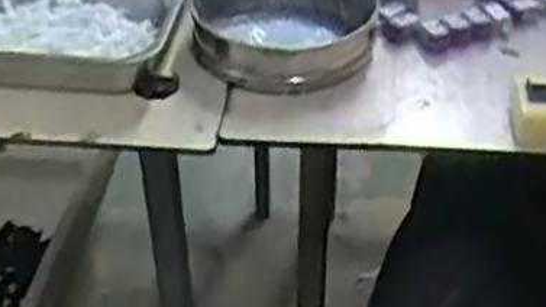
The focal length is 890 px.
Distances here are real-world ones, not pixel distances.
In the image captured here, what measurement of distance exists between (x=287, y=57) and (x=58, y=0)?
21.4 cm

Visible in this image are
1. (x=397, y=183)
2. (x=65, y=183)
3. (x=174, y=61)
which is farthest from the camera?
(x=397, y=183)

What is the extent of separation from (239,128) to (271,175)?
3.329 ft

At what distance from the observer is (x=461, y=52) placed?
67.0cm

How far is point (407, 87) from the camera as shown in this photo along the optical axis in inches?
26.57

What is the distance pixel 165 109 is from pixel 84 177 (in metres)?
0.925

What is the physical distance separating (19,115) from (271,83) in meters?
0.181

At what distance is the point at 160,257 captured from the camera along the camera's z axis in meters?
0.838

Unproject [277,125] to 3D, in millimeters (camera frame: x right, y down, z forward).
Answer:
(3, -19, 612)

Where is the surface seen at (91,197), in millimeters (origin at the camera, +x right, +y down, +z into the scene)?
(-278, 68, 1367)

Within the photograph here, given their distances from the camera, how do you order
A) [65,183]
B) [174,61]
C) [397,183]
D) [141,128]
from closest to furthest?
[141,128] → [174,61] → [65,183] → [397,183]

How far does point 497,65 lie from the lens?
2.197 feet

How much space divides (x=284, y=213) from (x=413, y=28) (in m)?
0.995

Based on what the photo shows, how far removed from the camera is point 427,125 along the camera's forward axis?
61.2 centimetres

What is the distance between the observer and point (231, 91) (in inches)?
24.93

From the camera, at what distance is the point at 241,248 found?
1564 millimetres

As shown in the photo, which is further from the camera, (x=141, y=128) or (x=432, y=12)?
(x=432, y=12)

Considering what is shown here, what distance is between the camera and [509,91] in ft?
2.164

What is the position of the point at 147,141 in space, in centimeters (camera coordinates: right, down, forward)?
(-8.6, -0.8, 60.7)

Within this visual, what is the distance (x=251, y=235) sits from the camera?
5.220ft

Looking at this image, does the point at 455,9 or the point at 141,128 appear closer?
the point at 141,128

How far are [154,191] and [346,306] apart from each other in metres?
0.848

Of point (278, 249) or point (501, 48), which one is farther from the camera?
point (278, 249)
